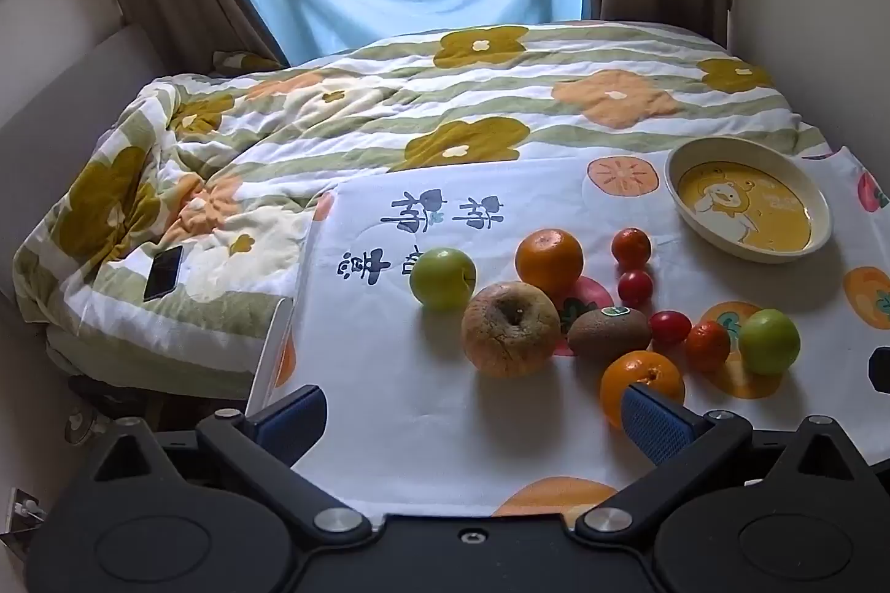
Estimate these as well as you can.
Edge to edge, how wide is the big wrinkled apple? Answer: 7.0 cm
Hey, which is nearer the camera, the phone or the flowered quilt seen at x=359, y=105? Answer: the phone
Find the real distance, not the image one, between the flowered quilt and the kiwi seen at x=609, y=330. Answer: 96.1 cm
